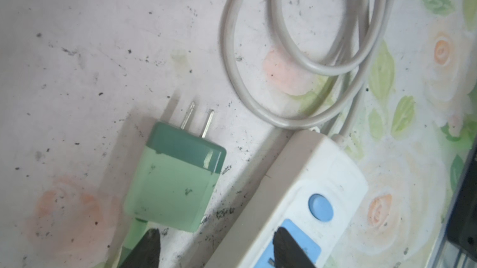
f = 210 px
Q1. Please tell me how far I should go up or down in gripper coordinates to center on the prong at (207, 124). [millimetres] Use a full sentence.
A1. The TCP, moving up or down in the gripper's frame to center on the prong at (207, 124), needs to go 25 millimetres up.

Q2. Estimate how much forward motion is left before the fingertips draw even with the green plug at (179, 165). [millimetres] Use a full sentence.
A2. Counting only the direction the gripper points, the green plug at (179, 165) is ahead of the jaw tips by 25 millimetres.

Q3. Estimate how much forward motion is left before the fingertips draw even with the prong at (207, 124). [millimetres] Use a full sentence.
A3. Counting only the direction the gripper points, the prong at (207, 124) is ahead of the jaw tips by 60 millimetres.

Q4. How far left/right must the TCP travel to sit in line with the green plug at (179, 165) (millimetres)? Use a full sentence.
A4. To be in line with the green plug at (179, 165), the fingertips should slide 20 millimetres to the left.

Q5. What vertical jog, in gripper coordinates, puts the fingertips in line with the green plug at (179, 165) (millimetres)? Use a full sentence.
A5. The up/down move of the end effector in its own frame that lines it up with the green plug at (179, 165) is 21 millimetres up.

